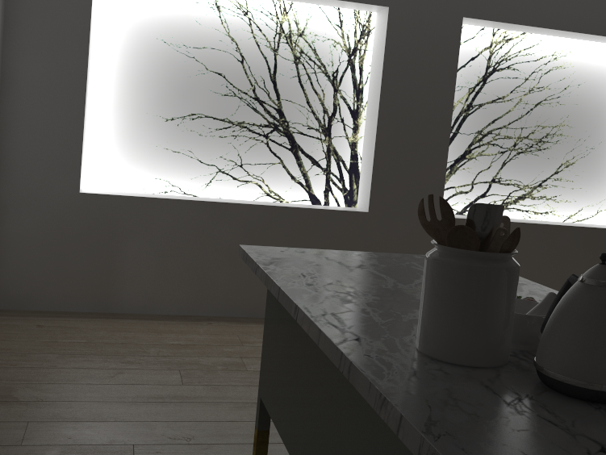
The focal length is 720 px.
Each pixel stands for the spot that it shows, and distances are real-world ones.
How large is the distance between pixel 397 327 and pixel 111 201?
288cm

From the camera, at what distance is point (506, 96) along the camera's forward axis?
16.5ft

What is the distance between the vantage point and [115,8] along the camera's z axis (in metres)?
4.31

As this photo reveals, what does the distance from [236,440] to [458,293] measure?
156 centimetres

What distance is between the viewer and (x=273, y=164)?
185 inches

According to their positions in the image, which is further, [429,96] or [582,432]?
[429,96]

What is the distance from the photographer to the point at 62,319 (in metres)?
3.92

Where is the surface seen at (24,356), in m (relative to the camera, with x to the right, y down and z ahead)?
(-1.27, 0.59, 3.26)

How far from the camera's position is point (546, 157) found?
5.18 m

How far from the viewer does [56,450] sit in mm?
2389

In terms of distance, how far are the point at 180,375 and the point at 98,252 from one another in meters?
1.19

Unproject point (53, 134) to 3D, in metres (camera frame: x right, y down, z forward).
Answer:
(-1.40, -0.52, 3.95)

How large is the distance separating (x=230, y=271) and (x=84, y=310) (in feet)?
2.87

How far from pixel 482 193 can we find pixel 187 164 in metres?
2.08

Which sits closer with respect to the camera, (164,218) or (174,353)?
(174,353)

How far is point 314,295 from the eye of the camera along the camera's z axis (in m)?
1.77

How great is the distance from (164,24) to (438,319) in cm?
357

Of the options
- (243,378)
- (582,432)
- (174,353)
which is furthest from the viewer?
(174,353)

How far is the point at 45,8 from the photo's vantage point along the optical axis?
12.6ft

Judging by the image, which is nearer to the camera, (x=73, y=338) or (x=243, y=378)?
(x=243, y=378)

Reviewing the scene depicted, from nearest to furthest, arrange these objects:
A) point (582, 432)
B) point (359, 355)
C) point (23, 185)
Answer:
point (582, 432), point (359, 355), point (23, 185)

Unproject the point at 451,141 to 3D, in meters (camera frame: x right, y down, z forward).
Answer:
(1.03, -0.60, 4.98)

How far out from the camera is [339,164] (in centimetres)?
481
